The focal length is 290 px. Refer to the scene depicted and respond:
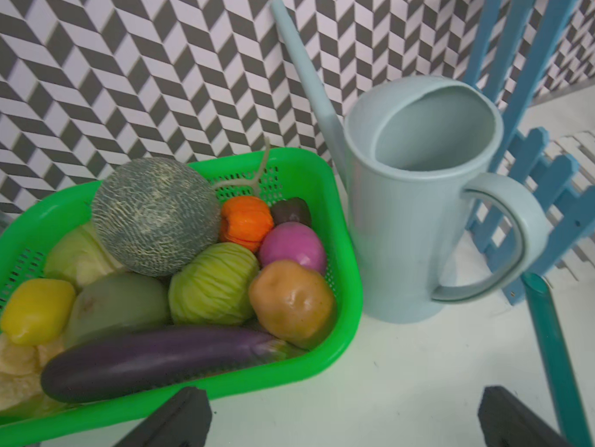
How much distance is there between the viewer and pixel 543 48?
21.1 cm

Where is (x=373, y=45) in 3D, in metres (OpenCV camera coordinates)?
(0.108, -0.231, 0.394)

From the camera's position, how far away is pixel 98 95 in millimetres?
348

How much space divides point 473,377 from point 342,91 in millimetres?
376

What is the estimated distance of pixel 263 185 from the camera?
1.289 feet

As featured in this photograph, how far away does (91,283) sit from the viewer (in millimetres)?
318

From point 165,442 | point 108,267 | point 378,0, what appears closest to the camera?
point 165,442

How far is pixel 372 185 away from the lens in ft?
0.654

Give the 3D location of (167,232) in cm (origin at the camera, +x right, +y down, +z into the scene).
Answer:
(-12.5, 0.8, 29.1)

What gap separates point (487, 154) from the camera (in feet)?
0.592

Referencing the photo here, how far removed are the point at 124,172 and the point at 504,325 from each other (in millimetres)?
427

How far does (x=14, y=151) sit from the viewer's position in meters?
0.367

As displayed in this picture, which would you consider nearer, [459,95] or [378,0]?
[459,95]

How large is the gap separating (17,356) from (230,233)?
0.215 m

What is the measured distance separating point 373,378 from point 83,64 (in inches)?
17.33

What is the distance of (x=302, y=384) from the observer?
312 millimetres

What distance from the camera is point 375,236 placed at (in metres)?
0.236

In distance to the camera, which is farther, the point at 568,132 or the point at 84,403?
the point at 568,132

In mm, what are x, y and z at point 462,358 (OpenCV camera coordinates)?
(177, 134, 303)

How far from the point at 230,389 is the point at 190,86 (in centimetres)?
32.2

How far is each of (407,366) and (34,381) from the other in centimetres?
35.8

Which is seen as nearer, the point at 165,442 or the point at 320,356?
the point at 165,442

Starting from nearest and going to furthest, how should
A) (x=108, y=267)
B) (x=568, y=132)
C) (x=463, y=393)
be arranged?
(x=463, y=393) < (x=108, y=267) < (x=568, y=132)
